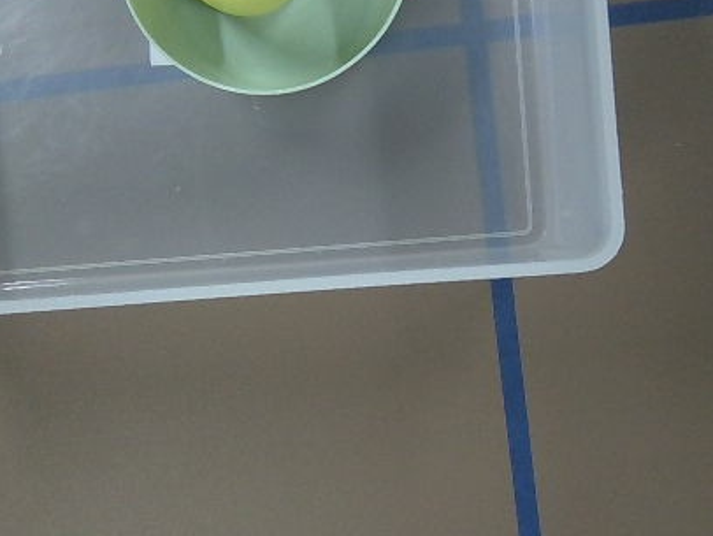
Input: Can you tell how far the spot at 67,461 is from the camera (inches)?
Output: 15 inches
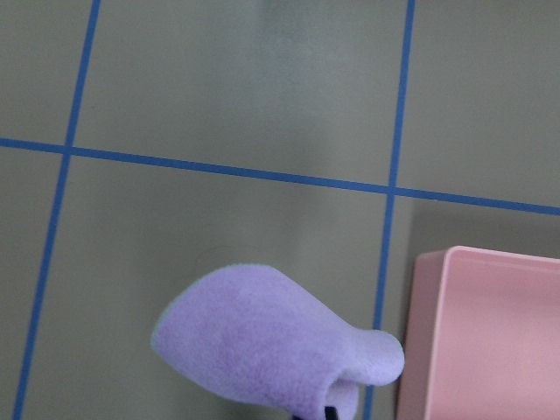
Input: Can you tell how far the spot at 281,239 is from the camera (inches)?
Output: 20 inches
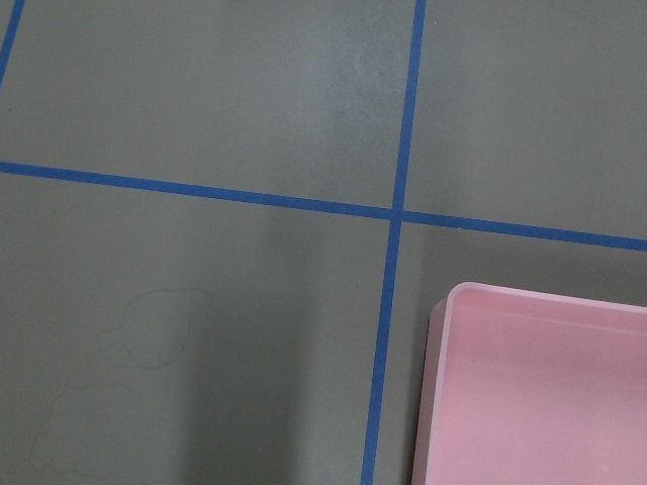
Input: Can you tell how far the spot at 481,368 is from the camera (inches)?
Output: 16 inches
